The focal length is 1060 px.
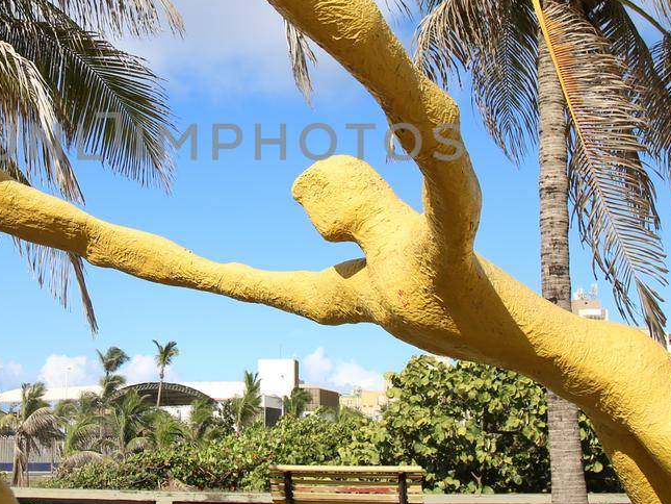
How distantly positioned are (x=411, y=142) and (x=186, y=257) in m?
1.32

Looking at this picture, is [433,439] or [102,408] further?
[102,408]

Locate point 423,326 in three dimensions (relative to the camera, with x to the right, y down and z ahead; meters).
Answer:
(0.32, 0.27, 4.01)

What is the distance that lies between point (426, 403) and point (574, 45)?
655 centimetres

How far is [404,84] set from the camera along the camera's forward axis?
119 inches

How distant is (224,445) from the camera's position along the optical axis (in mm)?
15851

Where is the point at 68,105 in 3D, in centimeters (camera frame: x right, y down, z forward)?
(-269, -146, 1035)

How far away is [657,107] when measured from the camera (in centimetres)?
1012

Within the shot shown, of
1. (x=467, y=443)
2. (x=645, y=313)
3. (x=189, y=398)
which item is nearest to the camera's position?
(x=645, y=313)

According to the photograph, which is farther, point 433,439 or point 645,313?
point 433,439

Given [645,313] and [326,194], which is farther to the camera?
[645,313]

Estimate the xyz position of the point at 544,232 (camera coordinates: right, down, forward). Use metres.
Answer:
(1.70, -0.18, 8.99)

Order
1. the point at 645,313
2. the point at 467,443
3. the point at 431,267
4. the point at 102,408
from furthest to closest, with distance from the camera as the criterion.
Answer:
the point at 102,408 → the point at 467,443 → the point at 645,313 → the point at 431,267

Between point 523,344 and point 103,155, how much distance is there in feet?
23.4

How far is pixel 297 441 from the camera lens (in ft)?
50.7

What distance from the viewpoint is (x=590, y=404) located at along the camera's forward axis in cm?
434

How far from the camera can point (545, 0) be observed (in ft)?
30.7

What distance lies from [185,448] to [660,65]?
9.13 meters

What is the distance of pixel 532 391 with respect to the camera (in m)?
13.9

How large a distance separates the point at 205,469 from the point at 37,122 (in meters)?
7.57

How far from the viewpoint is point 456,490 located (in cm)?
1404

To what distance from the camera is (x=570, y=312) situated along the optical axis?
4.19m

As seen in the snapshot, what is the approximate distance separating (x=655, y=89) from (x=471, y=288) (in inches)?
268
